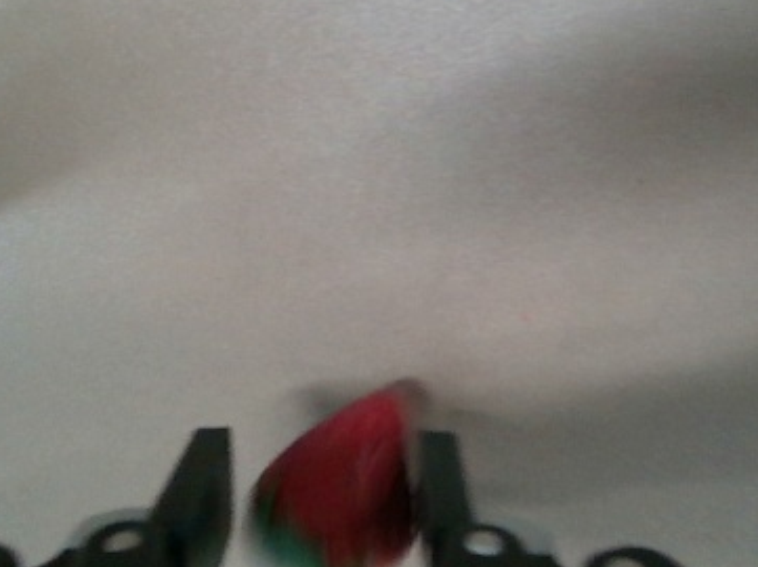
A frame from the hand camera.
Relative to the camera, the blurred strawberry sits at a depth of 14.0 centimetres.
The breadth of the blurred strawberry is about 3.4 centimetres.
